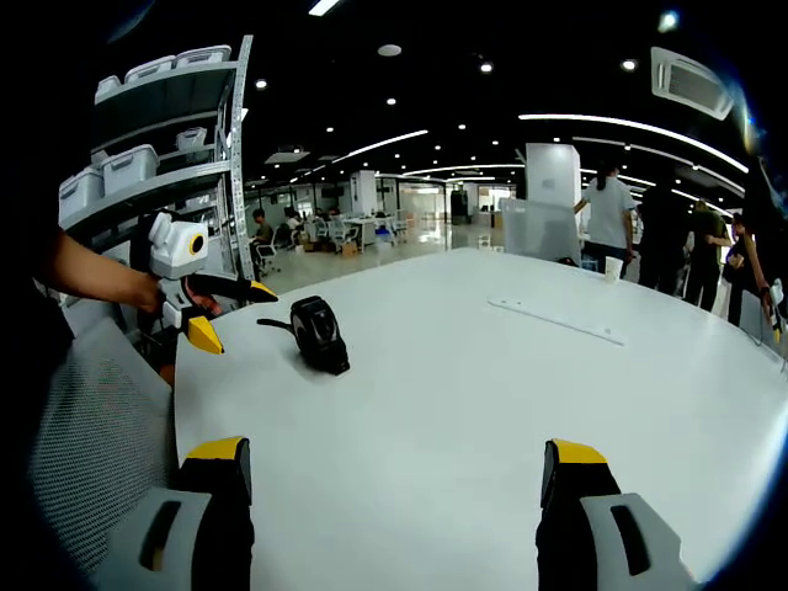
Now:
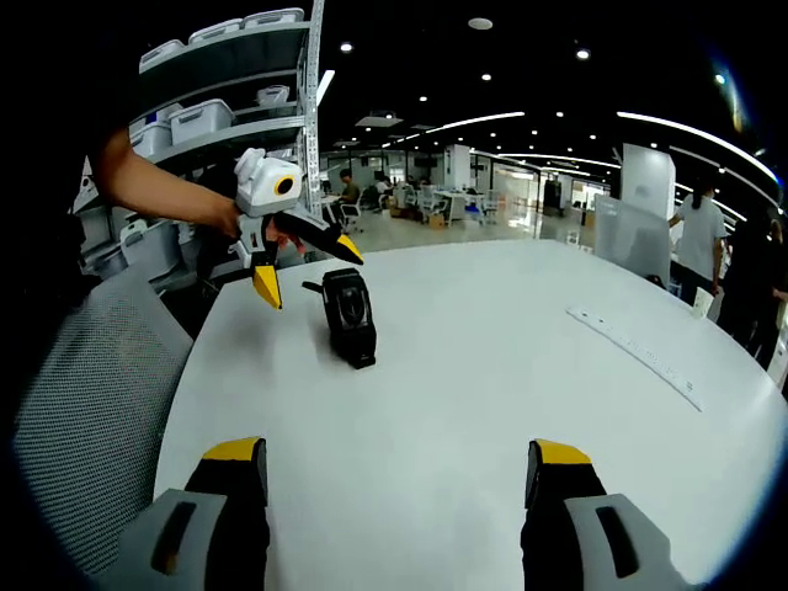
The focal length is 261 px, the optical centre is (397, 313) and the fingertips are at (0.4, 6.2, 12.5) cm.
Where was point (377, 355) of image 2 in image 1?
[350, 362]
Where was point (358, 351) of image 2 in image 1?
[335, 360]
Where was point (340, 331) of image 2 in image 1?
[316, 348]
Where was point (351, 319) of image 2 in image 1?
[325, 335]
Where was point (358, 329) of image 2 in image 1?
[332, 342]
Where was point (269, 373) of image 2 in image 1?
[260, 394]
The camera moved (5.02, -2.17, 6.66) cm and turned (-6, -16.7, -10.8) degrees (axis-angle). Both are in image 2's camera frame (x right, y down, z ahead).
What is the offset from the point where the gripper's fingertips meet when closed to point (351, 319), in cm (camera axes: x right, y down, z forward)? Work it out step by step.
Same point in image 1: (325, 335)
Lens distortion: small
Without the rotation = (325, 335) rotated by (6, 16.7, 10.8) degrees = (402, 301)
Disparity in x = 402 - 351 = 51 px
Pixels from centre = 402 - 397 = 5 px
Depth = (focal length × move right - pixels from centre × move ahead) / disparity = (261 × 5.02 - 5 × 6.66) / 51 = (1310.22 - 33.3) / 51 = 1276.92 / 51 = 25.0 cm
Right of the camera = (x - centre x) × depth / focal length = (351 - 397) × 25.0 / 261 = -4.4 cm
Down from the camera = (y - centre y) × depth / focal length = (319 - 313) × 25.0 / 261 = 0.6 cm
From the fingertips = (right, down, depth) - fingertips = (-4.4, 0.6, 25.0) - (0.4, 6.2, 12.5) = (-4.8, -5.6, 12.5) cm
Between the fingers? no
